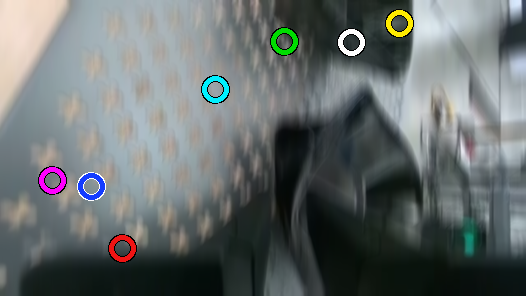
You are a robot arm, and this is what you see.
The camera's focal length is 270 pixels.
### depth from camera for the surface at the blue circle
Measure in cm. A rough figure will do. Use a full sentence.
From where the picture was taken, the surface at the blue circle is about 8 cm away.

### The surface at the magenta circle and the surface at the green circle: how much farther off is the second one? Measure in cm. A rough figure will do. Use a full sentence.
The extra depth of the surface at the green circle over the surface at the magenta circle is 7 cm.

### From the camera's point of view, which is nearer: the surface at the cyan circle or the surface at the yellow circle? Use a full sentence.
In this photo, of the surface at the cyan circle and the surface at the yellow circle, the one closer to the camera is the surface at the cyan circle.

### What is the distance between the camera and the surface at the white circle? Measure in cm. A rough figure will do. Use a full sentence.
The surface at the white circle sits 13 cm from the camera.

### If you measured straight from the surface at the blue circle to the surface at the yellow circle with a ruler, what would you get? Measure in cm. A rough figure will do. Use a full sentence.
A string stretched from the surface at the blue circle to the surface at the yellow circle would measure 18 cm.

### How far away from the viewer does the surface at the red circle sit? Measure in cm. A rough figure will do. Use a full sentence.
The camera sees the surface at the red circle at a depth of 9 cm.

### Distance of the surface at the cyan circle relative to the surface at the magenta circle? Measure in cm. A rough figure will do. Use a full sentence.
The segment joining the surface at the magenta circle and the surface at the cyan circle has a length of 6 cm.

